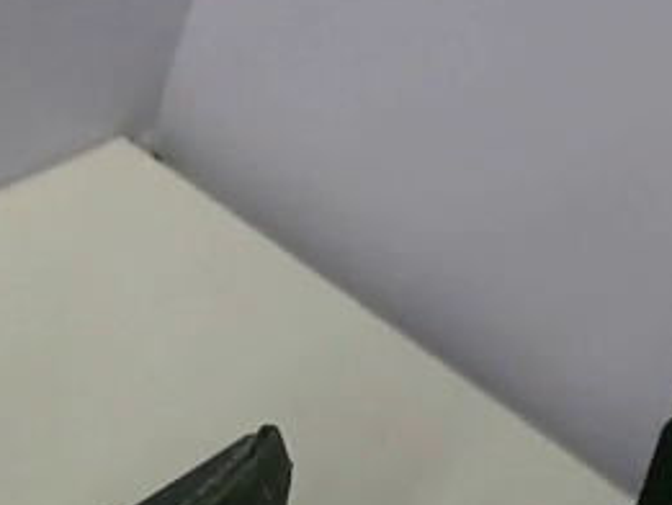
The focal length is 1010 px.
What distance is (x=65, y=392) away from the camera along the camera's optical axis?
0.738 m

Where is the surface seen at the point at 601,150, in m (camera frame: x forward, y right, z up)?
(0.809, 0.216, 0.084)

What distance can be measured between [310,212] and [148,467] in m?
0.334

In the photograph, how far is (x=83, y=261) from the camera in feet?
2.764

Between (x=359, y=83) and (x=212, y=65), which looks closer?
(x=359, y=83)

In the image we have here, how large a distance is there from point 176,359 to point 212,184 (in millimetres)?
260

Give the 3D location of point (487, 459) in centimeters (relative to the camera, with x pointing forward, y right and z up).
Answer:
(83.4, 12.7, -17.5)

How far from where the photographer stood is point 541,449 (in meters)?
0.869

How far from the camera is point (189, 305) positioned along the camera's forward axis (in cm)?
85.0

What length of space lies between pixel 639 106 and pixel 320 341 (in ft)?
1.079

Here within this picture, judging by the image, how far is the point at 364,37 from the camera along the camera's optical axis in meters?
0.876

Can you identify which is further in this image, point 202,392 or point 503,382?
point 503,382

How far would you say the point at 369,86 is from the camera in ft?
2.921

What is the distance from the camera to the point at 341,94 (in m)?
0.908

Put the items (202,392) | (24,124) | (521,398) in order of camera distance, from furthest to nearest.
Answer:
(521,398) → (24,124) → (202,392)

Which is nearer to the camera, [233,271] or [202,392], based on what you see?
[202,392]

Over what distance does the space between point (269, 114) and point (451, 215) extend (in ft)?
0.628

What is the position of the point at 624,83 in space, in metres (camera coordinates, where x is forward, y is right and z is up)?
(0.778, 0.226, 0.133)

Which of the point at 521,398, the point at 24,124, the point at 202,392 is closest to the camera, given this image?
the point at 202,392

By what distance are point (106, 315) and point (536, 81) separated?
1.254ft

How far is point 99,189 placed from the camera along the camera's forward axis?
919 mm

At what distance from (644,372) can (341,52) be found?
1.259 feet

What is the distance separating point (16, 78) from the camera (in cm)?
80.9
